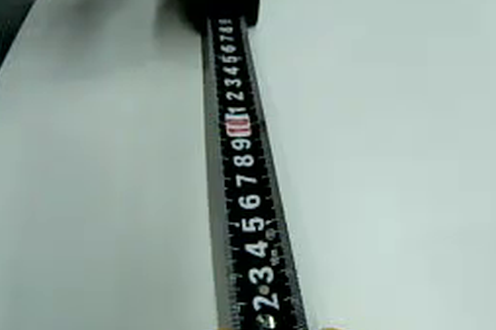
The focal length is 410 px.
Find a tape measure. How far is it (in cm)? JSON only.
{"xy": [264, 297], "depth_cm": 12.8}
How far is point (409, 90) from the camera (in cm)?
20.3
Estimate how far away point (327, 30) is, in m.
0.247
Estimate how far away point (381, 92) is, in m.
0.203
